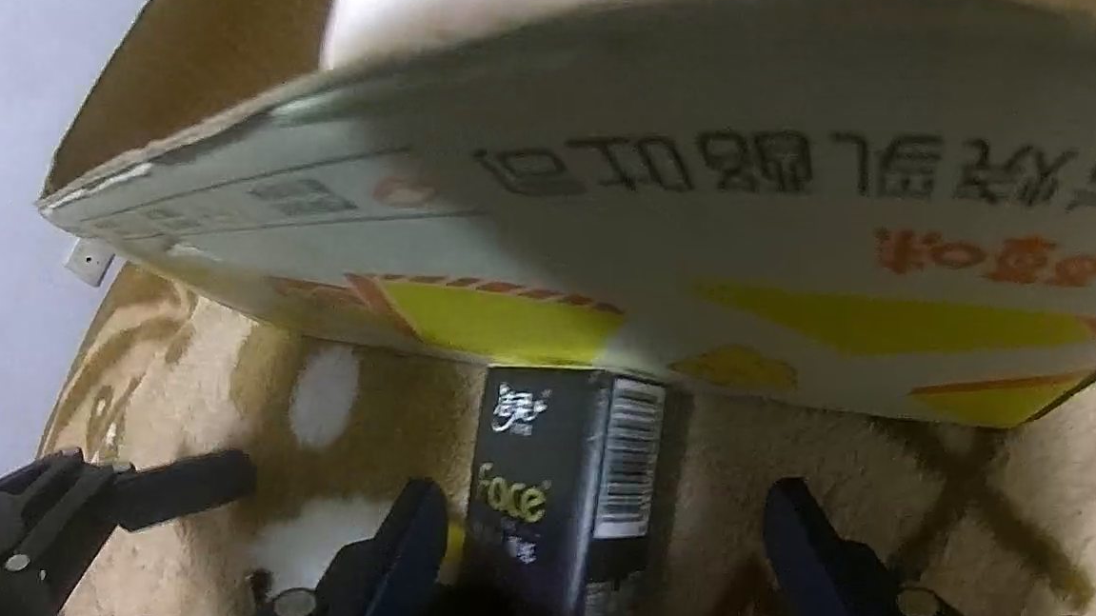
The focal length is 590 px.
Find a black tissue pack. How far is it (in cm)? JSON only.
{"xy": [570, 533], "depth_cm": 10.9}
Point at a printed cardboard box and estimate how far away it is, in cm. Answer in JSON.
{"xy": [799, 219], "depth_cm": 4.8}
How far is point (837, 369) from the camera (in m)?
0.091
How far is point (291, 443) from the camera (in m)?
0.176
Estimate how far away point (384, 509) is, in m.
0.155
